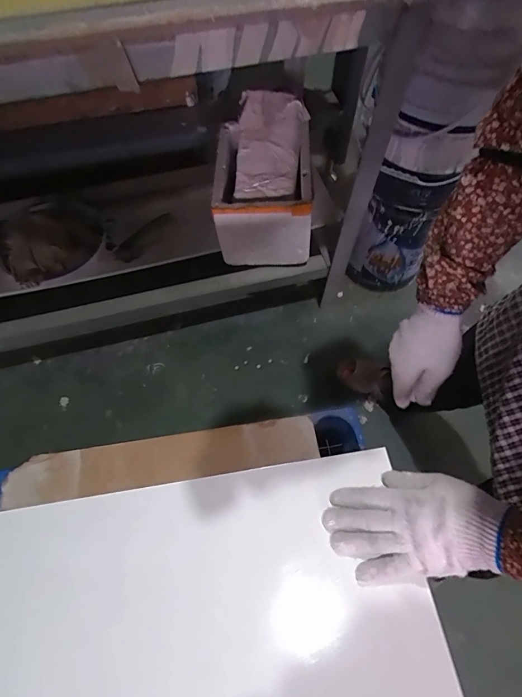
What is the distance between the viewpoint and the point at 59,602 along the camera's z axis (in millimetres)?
468

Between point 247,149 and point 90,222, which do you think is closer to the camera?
point 247,149

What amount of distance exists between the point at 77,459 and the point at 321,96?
119.5 cm

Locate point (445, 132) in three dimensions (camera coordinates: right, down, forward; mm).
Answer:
(361, -421, 754)

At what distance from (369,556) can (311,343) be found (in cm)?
76.9

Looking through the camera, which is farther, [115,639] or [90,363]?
[90,363]

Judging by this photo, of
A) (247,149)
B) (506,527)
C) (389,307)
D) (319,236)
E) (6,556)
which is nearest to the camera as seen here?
(506,527)

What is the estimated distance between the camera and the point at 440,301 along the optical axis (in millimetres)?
458

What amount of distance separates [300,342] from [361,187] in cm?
48.4

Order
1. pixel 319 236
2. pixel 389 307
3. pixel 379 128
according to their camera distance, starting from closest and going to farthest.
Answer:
pixel 379 128
pixel 319 236
pixel 389 307

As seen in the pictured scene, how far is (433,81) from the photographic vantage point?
2.218ft

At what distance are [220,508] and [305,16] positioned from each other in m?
0.618

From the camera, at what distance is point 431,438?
43.44 inches

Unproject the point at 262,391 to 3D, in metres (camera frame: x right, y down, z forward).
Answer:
(0.006, 0.122, 1.105)

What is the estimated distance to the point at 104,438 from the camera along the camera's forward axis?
3.486 feet

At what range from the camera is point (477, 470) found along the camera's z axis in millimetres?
1062

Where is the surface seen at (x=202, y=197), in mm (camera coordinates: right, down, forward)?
(-178, -458, 1174)

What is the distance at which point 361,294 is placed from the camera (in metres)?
1.220

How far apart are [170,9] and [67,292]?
0.751 metres

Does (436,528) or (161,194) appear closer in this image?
(436,528)

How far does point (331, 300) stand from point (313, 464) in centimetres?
78.8

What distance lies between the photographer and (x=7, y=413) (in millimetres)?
1020

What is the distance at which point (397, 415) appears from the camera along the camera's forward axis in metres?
1.096
